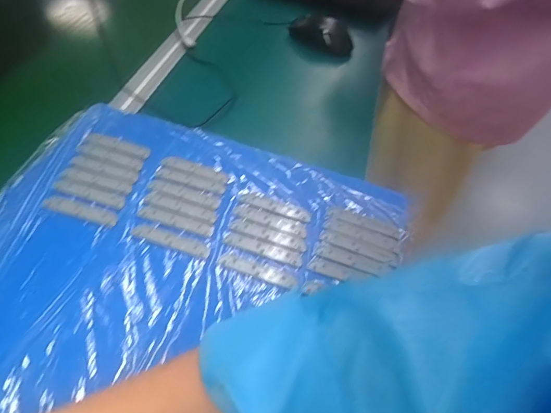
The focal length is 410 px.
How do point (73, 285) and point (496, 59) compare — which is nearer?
point (73, 285)

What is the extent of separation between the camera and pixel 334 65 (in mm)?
662

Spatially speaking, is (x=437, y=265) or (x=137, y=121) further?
(x=137, y=121)

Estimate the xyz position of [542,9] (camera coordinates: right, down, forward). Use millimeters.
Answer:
(306, -226, 468)

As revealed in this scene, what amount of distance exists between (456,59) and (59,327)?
65.1 centimetres

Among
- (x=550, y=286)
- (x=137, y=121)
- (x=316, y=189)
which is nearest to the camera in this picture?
(x=550, y=286)

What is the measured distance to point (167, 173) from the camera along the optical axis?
45.1cm

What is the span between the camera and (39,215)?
399 millimetres

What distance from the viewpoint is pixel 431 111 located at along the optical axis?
0.70 meters

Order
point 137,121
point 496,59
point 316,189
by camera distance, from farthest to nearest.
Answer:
point 496,59 > point 137,121 > point 316,189

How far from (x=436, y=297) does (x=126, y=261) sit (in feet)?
0.89

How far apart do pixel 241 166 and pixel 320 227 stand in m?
0.12

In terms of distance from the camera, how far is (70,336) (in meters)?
0.33

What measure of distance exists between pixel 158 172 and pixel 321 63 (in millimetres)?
354

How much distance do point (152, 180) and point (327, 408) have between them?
0.983ft

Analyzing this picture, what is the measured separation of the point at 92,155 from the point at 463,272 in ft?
1.30

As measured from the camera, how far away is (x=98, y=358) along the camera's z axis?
31.8 centimetres

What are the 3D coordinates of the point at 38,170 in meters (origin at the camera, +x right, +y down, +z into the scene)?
(-0.250, -0.038, 0.431)

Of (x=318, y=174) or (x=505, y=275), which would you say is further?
(x=318, y=174)

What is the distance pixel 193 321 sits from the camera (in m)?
0.34

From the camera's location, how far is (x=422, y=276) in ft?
0.83

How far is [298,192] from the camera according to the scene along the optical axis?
446 mm

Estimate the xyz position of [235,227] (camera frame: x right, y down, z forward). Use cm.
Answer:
(-4.1, 2.1, 41.6)
